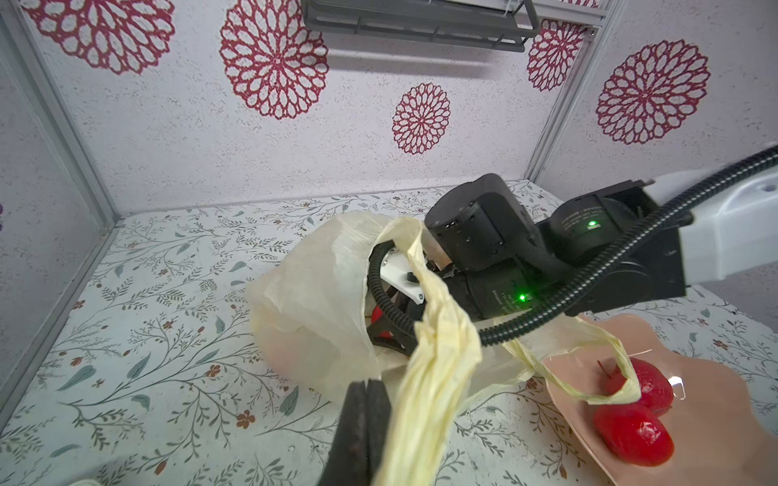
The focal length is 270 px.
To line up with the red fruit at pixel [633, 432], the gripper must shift right.
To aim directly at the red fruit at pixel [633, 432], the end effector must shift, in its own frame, down.
